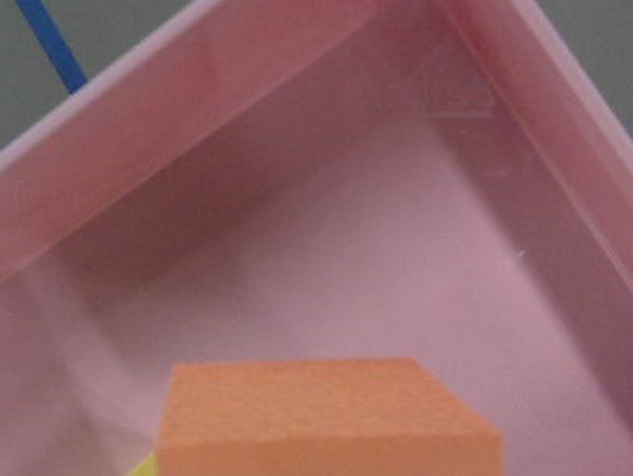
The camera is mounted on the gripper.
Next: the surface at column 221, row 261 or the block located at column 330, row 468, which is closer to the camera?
The block located at column 330, row 468, it seems.
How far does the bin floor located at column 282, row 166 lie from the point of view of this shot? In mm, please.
Somewhere near 275 mm.
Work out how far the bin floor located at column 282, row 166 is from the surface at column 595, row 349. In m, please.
Estimated: 0.127 m.
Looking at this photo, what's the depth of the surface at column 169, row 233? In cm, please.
Its depth is about 28.7 cm.
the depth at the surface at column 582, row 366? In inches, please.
It's roughly 10.4 in from the lens.
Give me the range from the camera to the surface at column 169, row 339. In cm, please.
I'd say 29.3 cm.
